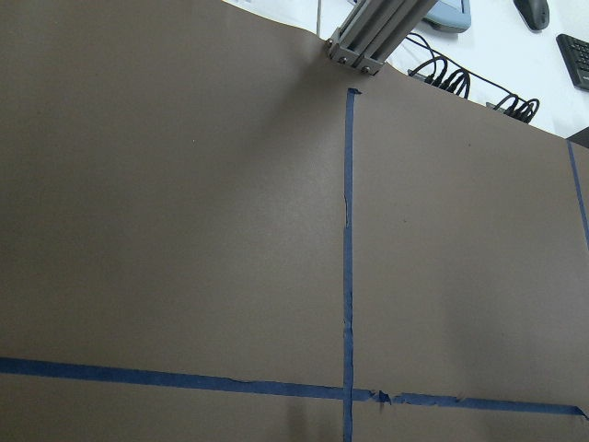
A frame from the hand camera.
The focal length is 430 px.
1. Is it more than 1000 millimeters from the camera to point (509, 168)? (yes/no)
No.
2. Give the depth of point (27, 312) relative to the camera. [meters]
0.308 meters.
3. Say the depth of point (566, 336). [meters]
0.528 meters.
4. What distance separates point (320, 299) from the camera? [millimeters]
407 millimeters.
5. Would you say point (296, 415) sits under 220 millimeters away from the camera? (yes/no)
No.
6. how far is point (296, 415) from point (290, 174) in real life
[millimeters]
227 millimeters.
